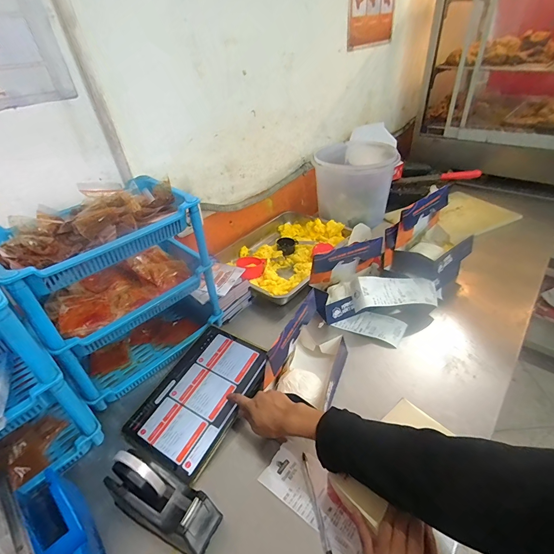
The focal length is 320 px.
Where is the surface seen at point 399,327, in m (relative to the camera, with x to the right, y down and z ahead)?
(0.270, 0.111, 0.717)

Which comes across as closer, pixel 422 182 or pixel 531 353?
pixel 422 182

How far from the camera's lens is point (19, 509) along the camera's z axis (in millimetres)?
408

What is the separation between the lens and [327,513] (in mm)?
449

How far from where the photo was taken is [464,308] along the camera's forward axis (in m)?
0.778

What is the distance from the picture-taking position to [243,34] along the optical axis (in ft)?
2.432

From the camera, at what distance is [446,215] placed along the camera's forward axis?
1093 millimetres

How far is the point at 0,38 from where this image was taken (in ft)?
1.574

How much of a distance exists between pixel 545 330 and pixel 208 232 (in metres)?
1.623

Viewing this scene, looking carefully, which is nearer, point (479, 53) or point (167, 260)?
point (167, 260)

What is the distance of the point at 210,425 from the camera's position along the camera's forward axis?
549 mm

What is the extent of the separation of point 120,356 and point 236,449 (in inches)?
13.47

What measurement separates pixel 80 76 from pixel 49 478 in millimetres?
638

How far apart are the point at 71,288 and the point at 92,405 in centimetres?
21.7

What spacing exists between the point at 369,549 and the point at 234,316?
20.18 inches

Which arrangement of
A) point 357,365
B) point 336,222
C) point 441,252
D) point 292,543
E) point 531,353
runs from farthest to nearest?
1. point 531,353
2. point 336,222
3. point 441,252
4. point 357,365
5. point 292,543

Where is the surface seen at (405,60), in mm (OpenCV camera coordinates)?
(474, -799, 1196)

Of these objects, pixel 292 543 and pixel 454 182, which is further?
pixel 454 182

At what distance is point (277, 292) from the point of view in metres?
0.788

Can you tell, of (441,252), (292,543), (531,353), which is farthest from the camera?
(531,353)

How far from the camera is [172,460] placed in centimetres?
51.4

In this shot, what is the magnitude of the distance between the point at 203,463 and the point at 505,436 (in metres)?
1.322

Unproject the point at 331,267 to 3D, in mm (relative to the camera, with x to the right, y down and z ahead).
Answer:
(124, -23, 745)
